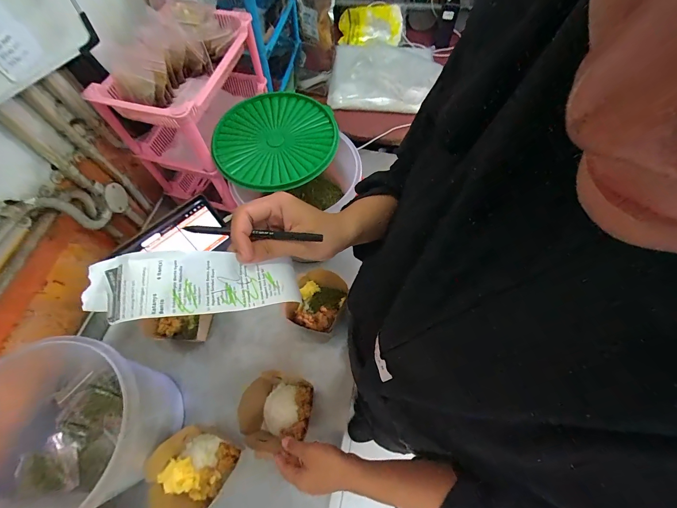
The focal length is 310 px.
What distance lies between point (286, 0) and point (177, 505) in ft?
4.066

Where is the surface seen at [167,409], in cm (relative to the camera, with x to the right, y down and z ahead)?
(-32.6, 29.7, 58.8)

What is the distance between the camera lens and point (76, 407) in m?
0.585

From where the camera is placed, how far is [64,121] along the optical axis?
562 mm

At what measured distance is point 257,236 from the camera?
291 millimetres

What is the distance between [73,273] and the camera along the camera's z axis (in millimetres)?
632

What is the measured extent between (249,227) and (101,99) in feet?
1.545

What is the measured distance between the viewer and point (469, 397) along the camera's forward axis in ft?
1.066

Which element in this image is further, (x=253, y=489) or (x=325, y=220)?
(x=253, y=489)

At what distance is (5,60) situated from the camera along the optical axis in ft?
1.436

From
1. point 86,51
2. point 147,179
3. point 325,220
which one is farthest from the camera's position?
point 147,179

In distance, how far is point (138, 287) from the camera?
244 millimetres

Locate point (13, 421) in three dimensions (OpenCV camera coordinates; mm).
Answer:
(-574, 295, 543)

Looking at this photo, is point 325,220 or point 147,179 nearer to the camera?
point 325,220

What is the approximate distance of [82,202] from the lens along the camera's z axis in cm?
61.0

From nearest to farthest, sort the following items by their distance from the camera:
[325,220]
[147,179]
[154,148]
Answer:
[325,220] < [154,148] < [147,179]

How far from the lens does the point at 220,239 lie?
0.743m

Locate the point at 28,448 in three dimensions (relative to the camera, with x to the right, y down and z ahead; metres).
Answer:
(-0.548, 0.345, 0.545)

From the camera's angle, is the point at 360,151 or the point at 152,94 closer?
the point at 152,94

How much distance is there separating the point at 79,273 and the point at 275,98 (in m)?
0.557

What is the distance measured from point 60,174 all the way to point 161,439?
1.693ft

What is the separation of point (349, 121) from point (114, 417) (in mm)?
901

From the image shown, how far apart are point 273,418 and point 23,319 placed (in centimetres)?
48.8
